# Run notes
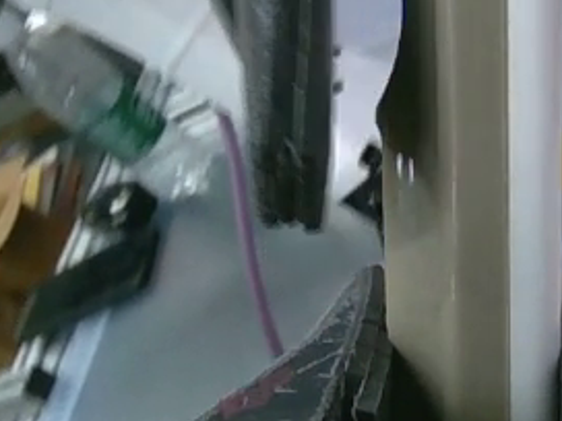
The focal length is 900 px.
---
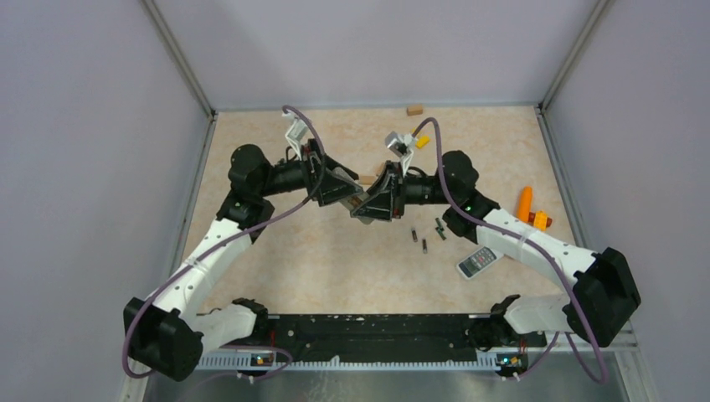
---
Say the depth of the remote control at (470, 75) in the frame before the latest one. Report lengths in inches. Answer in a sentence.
The remote control at (470, 75) in the frame before the latest one is at a depth of 3.7 in.
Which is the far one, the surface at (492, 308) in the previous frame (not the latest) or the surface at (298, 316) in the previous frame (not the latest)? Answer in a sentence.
Of the surface at (492, 308) in the previous frame (not the latest) and the surface at (298, 316) in the previous frame (not the latest), the more remote from the camera is the surface at (298, 316) in the previous frame (not the latest).
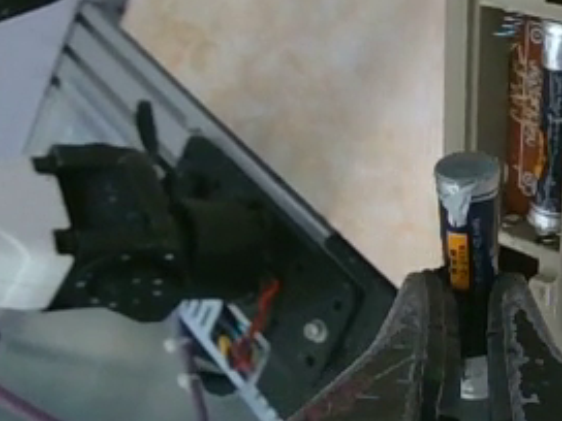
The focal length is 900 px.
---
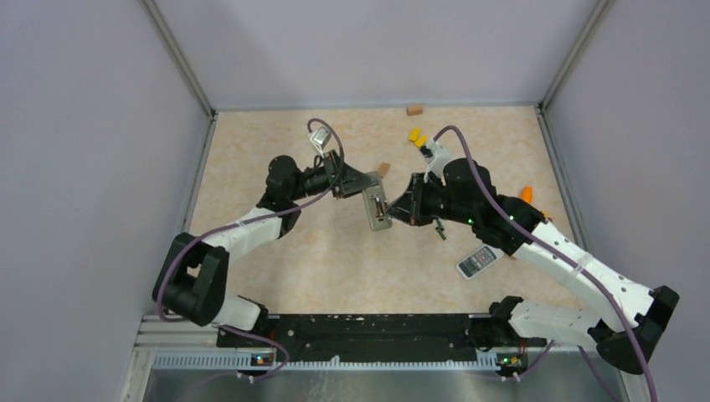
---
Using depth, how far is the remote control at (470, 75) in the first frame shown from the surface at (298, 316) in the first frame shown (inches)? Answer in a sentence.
distance from the remote control at (470, 75) in the first frame shown to the surface at (298, 316) in the first frame shown is roughly 23.5 in
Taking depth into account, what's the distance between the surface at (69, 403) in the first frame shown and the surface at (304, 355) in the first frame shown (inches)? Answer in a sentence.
distance from the surface at (69, 403) in the first frame shown to the surface at (304, 355) in the first frame shown is roughly 29.7 in
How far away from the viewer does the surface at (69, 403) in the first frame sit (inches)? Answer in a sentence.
The depth of the surface at (69, 403) in the first frame is 32.5 in.
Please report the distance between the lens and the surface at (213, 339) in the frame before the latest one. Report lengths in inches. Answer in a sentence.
The camera is separated from the surface at (213, 339) in the frame before the latest one by 24.9 in.
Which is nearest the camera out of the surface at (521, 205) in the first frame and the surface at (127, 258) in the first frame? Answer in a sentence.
Checking the surface at (521, 205) in the first frame against the surface at (127, 258) in the first frame, the one with less depth is the surface at (521, 205) in the first frame.
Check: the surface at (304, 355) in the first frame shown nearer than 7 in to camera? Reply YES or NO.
YES.
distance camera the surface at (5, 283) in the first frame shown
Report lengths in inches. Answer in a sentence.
By my estimate, the surface at (5, 283) in the first frame shown is 94.7 in from the camera.
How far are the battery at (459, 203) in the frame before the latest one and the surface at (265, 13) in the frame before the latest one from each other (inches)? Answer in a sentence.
The straight-line distance between the battery at (459, 203) in the frame before the latest one and the surface at (265, 13) in the frame before the latest one is 19.9 in.
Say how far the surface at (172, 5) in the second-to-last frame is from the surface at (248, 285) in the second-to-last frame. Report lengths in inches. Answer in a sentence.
The surface at (248, 285) in the second-to-last frame lies at a distance from the surface at (172, 5) in the second-to-last frame of about 9.5 in.
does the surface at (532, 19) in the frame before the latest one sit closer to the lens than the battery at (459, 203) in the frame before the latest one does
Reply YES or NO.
NO.
